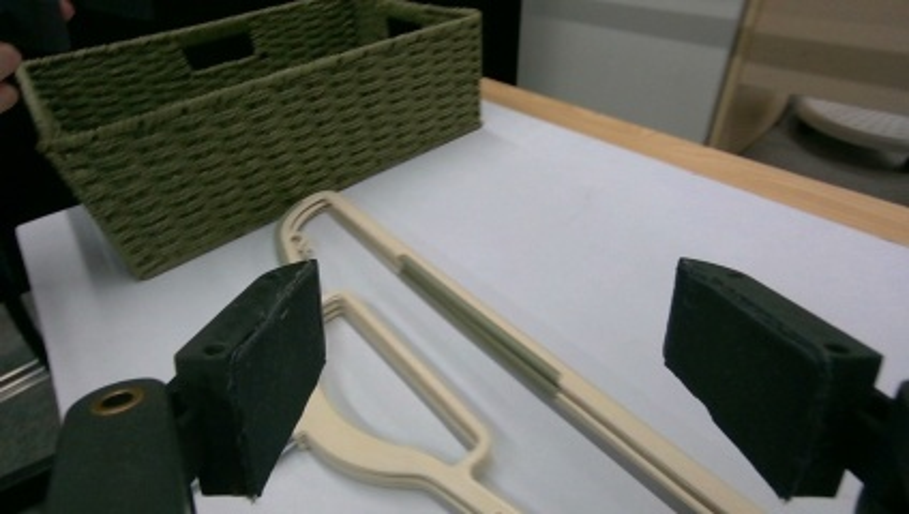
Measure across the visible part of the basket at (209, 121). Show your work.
Physical size ≈ 36.7 cm
Opposite edges: (60, 175), (476, 83)
Size in pixels = √((476 − 60)² + (175 − 83)²) = 426 px
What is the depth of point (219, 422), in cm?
6.4
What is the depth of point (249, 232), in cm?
40.7
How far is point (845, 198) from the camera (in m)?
0.409
